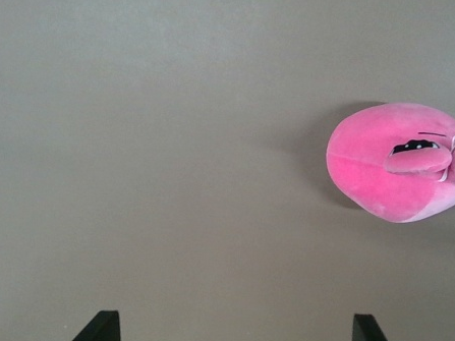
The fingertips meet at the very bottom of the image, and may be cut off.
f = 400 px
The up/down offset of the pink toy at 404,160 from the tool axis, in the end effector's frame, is 7.1 centimetres up.
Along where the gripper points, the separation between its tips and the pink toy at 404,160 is 23.9 centimetres.
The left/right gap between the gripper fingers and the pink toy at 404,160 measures 15.4 centimetres right.
